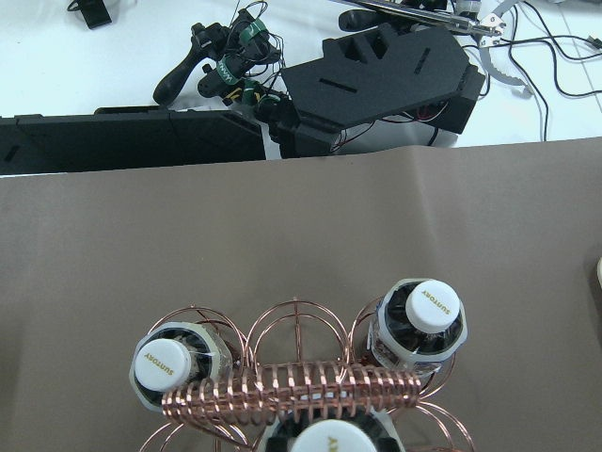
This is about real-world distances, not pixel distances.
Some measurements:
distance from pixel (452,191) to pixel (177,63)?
479 mm.
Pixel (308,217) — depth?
523 mm.
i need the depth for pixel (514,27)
759 mm.
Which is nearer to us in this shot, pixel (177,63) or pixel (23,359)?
Pixel (23,359).
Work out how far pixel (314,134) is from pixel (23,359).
411 mm.
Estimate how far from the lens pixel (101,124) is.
519 mm.
